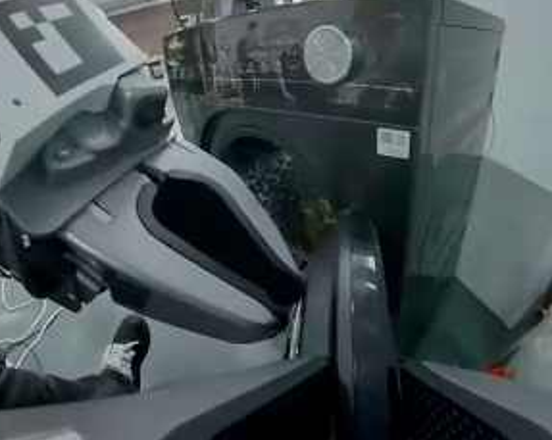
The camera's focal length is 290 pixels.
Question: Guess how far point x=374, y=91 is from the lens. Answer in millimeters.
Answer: 284 millimeters

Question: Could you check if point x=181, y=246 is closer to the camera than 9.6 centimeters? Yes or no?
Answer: No

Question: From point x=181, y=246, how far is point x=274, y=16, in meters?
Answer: 0.324 meters

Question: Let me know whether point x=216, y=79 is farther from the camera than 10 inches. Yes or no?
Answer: Yes

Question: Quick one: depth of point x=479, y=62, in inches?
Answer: 14.0 inches

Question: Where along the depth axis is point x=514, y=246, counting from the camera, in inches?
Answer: 22.9 inches

